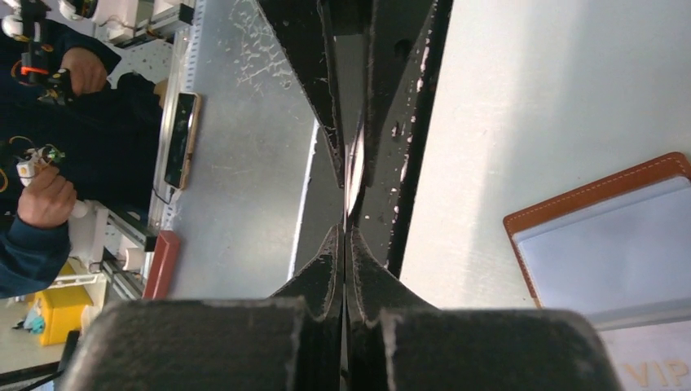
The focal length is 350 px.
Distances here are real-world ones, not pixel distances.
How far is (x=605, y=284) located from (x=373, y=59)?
190mm

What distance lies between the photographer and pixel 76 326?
3450 millimetres

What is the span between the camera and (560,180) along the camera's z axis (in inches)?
9.10

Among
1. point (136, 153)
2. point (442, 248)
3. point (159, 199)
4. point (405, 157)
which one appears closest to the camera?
point (442, 248)

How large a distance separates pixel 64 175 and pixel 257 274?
65.4 centimetres

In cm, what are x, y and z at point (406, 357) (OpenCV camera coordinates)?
(0.5, 1.4, 3.0)

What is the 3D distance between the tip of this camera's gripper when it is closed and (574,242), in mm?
156

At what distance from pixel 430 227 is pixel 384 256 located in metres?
0.053

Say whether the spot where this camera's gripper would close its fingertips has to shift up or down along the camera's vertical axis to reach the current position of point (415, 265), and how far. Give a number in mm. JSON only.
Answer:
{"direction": "down", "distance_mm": 42}

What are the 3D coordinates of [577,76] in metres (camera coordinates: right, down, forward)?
(0.150, -0.078, 0.229)

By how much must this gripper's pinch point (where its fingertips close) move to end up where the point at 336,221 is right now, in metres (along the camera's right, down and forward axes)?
(-0.010, 0.010, 0.206)

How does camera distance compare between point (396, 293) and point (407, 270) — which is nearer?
point (396, 293)

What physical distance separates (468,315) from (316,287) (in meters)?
0.057

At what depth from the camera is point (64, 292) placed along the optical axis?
3.539m

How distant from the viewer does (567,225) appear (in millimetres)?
218

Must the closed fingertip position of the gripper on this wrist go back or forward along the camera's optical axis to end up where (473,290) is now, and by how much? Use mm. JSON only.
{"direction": "forward", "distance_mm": 115}

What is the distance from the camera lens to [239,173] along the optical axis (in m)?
0.483

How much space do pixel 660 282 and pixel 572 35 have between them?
0.161 m

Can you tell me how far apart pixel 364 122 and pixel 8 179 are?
3.012 ft

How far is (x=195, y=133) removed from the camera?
58.0cm

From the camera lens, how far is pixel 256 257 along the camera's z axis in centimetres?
44.4

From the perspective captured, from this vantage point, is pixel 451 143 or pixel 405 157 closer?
pixel 451 143

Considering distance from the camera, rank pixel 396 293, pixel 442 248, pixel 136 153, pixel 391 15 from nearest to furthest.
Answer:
1. pixel 396 293
2. pixel 391 15
3. pixel 442 248
4. pixel 136 153

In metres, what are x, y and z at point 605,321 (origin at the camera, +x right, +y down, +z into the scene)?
(0.149, 0.073, 0.201)

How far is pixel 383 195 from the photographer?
324mm

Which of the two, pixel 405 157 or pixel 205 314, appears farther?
pixel 405 157

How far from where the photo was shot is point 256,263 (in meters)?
0.443
